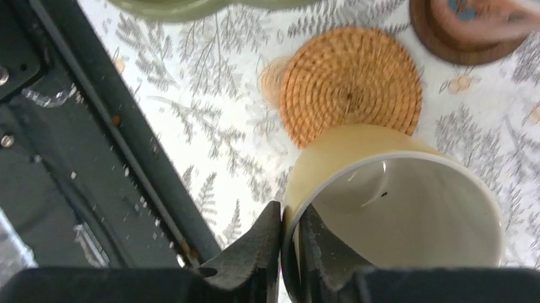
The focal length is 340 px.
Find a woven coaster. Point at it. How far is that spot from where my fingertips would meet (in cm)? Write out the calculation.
Where the fingertips would meet: at (290, 208), depth ≈ 14.9 cm
Woven coaster: at (351, 79), depth ≈ 25.9 cm
Forward = object depth - fingertip depth = 25.9 - 14.9 = 11.0 cm
Right of the fingertips ≈ 4.5 cm
Down from the fingertips ≈ -8.4 cm
Distance = √(forward² + right² + down²) = √(11.0² + 4.5² + (-8.4)²) = 14.6 cm
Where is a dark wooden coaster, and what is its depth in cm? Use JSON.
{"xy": [458, 53], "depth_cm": 24.9}
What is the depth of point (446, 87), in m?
0.26
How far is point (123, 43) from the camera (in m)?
0.28
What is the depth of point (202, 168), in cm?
28.1
